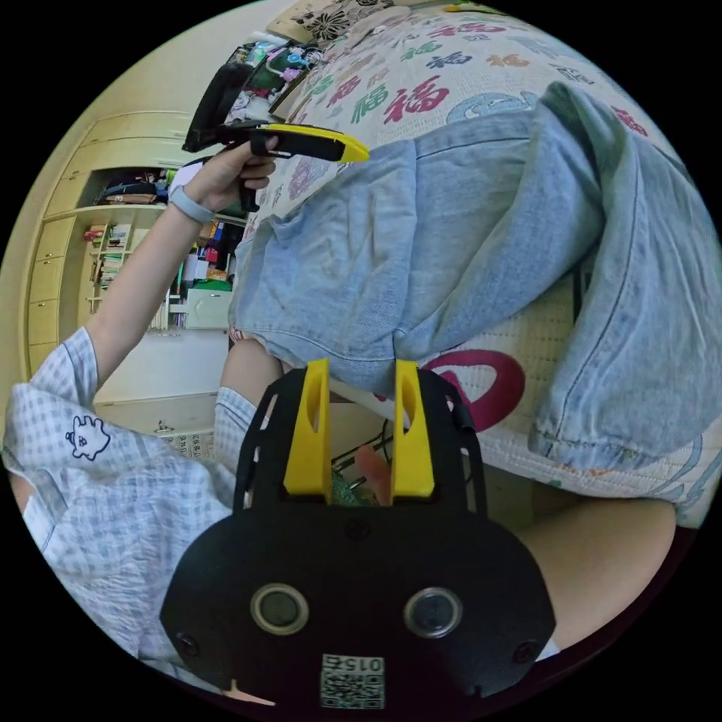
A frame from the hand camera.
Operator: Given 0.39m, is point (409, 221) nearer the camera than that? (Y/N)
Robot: Y
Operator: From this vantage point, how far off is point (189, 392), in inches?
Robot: Maybe 113.8in.
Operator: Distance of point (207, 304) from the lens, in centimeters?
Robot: Looks like 227.2cm.
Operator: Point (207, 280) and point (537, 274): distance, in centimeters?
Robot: 345.3cm or so.
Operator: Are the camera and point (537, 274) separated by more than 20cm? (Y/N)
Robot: N
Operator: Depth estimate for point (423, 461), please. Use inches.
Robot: Its depth is about 2.6in.
